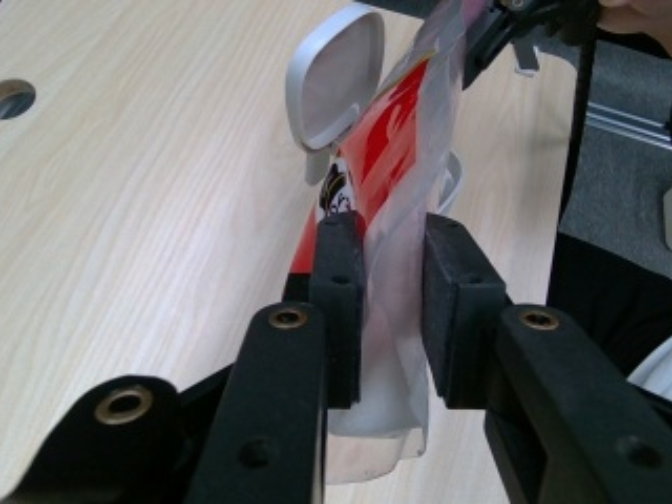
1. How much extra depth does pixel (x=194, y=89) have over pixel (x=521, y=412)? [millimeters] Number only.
373
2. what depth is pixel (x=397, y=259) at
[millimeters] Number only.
103
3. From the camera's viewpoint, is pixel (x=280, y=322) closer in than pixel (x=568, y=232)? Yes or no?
yes
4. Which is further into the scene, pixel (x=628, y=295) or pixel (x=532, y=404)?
pixel (x=628, y=295)
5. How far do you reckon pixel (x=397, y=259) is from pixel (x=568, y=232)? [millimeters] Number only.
1127
